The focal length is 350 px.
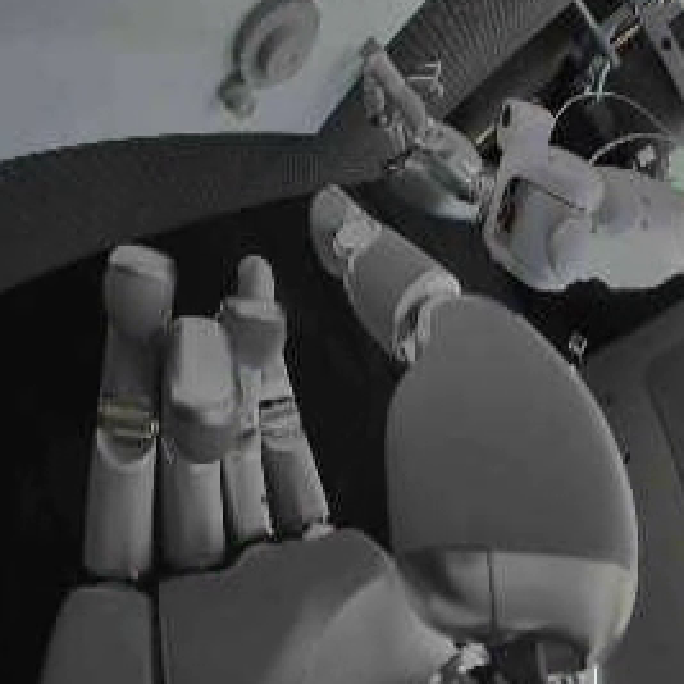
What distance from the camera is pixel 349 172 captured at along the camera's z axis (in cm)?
58.2

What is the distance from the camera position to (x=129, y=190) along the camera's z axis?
0.700 feet

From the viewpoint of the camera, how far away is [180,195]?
273 mm

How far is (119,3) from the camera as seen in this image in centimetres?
10.1

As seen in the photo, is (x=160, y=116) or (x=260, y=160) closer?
(x=160, y=116)

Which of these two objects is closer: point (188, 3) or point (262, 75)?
point (188, 3)

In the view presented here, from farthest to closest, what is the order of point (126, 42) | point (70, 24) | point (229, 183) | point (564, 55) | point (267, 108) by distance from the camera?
point (564, 55) → point (229, 183) → point (267, 108) → point (126, 42) → point (70, 24)

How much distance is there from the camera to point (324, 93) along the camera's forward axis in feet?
0.98

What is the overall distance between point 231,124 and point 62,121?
136 mm

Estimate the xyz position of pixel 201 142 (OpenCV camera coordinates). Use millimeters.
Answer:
(-107, -122, 234)

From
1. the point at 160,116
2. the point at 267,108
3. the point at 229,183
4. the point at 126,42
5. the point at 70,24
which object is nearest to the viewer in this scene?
the point at 70,24

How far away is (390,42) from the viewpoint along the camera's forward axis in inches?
11.52

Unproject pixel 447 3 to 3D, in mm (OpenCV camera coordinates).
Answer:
(110, -279, 283)

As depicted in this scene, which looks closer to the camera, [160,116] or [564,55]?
[160,116]

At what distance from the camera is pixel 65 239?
194mm

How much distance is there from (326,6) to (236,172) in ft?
0.53

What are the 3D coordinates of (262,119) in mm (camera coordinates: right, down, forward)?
(-67, -152, 267)

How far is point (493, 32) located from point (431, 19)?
20.8 centimetres

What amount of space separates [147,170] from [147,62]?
0.08 meters

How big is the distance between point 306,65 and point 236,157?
0.09 m

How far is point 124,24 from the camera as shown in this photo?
4.36 inches

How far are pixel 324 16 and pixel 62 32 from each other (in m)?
0.17

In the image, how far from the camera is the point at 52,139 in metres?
0.13
